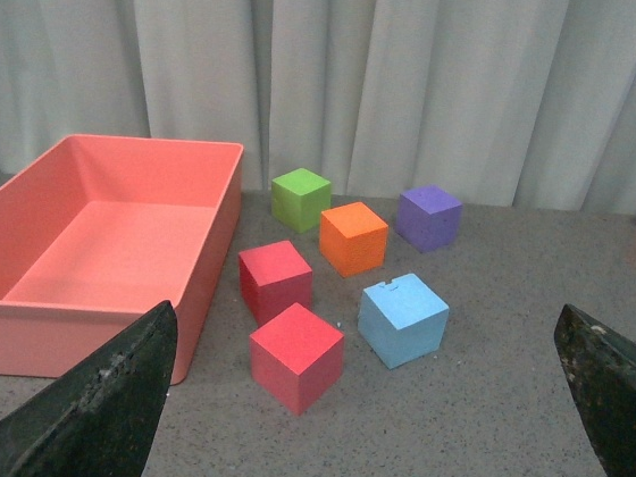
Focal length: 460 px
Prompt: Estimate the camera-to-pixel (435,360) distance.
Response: 452 mm.

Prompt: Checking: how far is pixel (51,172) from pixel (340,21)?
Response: 423 mm.

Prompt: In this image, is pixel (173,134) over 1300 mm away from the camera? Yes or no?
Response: No.

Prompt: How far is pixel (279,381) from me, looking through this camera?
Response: 386 mm.

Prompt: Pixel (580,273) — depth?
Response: 589 mm.

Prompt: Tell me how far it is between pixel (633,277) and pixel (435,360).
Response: 332 mm.

